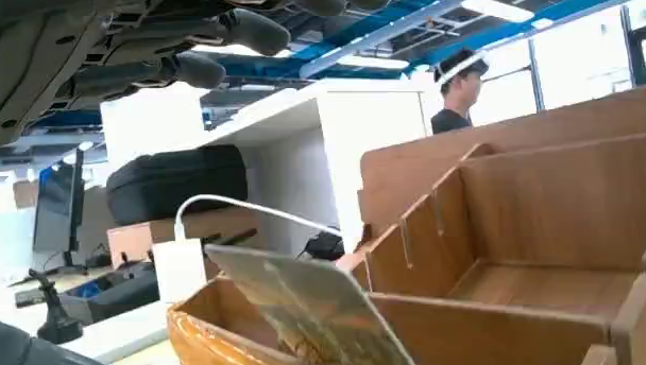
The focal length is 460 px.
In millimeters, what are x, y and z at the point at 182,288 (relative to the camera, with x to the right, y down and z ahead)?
(-142, 107, 445)

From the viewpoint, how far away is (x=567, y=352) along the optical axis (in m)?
0.101

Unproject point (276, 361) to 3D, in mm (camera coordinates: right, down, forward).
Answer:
(-14, 54, 135)

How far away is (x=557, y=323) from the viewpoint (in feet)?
0.332

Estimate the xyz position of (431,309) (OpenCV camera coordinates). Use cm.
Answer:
(2.9, 3.5, 12.5)

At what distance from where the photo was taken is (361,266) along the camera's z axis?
0.168 m

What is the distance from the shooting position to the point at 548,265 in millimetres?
182

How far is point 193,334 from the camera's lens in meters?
0.191

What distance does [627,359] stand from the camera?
89mm

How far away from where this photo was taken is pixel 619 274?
0.163m

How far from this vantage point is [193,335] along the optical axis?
191 mm

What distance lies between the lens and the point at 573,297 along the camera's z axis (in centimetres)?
16.0
